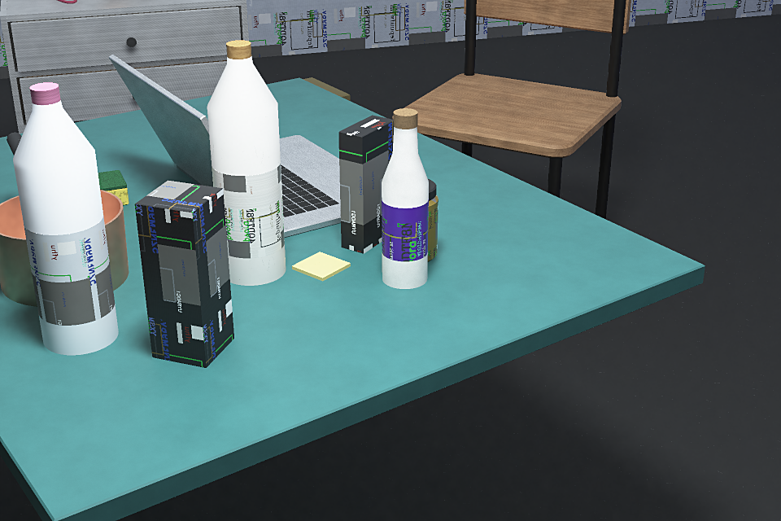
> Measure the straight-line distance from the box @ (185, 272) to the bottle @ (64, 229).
0.14 m.
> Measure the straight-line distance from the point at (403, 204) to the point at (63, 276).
0.42 m.
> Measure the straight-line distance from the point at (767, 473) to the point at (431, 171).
0.89 m.
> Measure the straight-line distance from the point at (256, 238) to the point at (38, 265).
0.28 m.
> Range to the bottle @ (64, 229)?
1.20 m.
